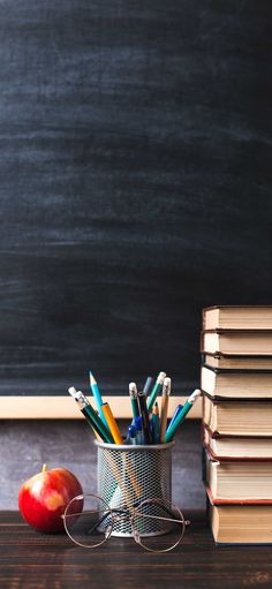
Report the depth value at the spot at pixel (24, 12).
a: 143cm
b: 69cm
a

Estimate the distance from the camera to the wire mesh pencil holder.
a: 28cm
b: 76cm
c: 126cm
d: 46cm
c

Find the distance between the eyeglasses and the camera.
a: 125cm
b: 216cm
a

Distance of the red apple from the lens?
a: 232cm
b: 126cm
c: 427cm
b

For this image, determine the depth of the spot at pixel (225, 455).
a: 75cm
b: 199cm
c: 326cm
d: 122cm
d

